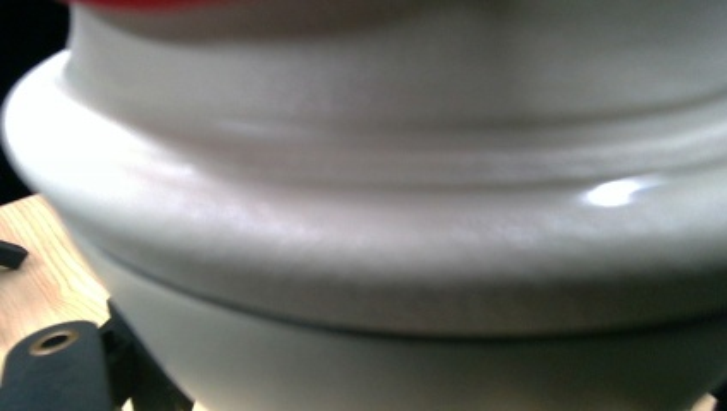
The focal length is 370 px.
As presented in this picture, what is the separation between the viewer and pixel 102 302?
12.94 inches

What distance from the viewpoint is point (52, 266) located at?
14.35 inches

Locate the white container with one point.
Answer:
[369,232]

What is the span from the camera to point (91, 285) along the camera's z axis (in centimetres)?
34.6

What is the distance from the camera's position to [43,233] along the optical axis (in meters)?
0.404
